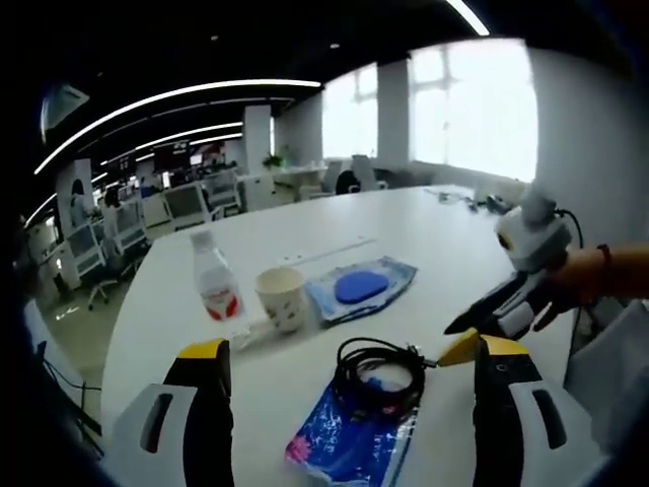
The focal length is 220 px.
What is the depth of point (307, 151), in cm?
487.2
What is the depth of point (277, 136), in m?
6.005
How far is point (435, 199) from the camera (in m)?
1.153
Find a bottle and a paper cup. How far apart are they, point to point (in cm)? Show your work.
Bottle: pixel (216, 275), depth ~ 21.6 cm
Paper cup: pixel (282, 297), depth ~ 26.5 cm
Gap in the image plane ~ 7.5 cm
Depth gap = 26.5 - 21.6 = 4.9 cm
Total distance = sqrt(gap in the image plane**2 + depth gap**2) = sqrt(7.5**2 + 4.9**2) = 9.0 cm
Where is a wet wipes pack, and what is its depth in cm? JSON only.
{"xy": [360, 286], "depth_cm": 38.9}
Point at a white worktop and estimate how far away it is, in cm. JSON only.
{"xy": [446, 239], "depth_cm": 61.7}
